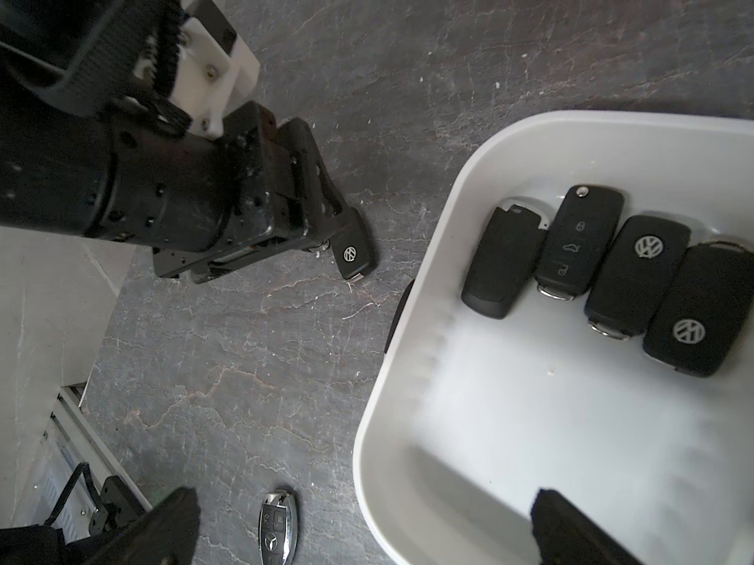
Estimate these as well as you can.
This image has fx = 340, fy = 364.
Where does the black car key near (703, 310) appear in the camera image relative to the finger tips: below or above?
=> The black car key near (703, 310) appears above the finger tips in the camera image.
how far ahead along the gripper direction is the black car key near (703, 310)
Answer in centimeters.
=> Around 9.5 cm forward.
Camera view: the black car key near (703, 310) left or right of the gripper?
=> Right, that's it.
